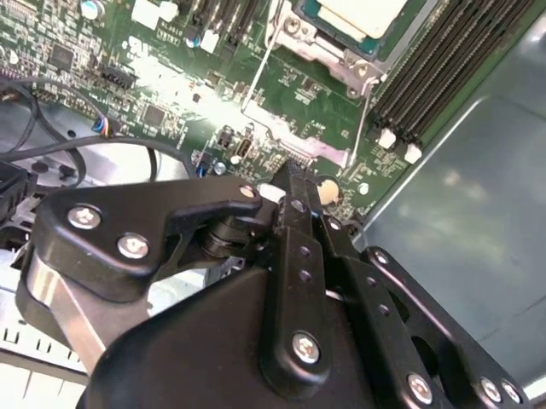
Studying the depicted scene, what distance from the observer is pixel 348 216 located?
25.2cm

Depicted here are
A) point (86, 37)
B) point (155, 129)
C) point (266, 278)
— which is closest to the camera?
point (266, 278)

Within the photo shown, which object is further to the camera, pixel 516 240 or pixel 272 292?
pixel 516 240

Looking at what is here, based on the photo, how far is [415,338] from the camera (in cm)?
10.0

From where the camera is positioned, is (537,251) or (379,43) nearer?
(537,251)

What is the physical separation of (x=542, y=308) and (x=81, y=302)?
0.480 ft

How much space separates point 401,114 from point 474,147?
0.046 metres

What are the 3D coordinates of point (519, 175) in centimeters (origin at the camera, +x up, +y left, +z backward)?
(1.3, -11.4, -15.4)

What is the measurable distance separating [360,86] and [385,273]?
0.128 metres

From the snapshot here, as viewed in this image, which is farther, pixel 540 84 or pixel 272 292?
pixel 540 84

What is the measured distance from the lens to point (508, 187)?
0.510 ft

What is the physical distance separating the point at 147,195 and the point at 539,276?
143 mm

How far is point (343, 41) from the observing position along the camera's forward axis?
7.19 inches

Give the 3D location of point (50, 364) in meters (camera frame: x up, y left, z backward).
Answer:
(-0.105, 0.144, -0.218)

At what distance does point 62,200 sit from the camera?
70 millimetres

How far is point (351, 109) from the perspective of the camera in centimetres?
20.8

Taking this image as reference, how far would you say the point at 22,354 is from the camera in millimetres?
212

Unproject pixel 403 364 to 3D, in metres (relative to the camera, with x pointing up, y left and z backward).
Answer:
(-0.033, -0.027, -0.069)

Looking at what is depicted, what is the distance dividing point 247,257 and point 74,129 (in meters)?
0.186

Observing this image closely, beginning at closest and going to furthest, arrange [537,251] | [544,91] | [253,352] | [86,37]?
[253,352] → [537,251] → [544,91] → [86,37]

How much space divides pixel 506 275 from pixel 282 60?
0.506 ft

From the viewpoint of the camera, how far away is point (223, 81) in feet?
0.656

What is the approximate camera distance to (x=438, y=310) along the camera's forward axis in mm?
103
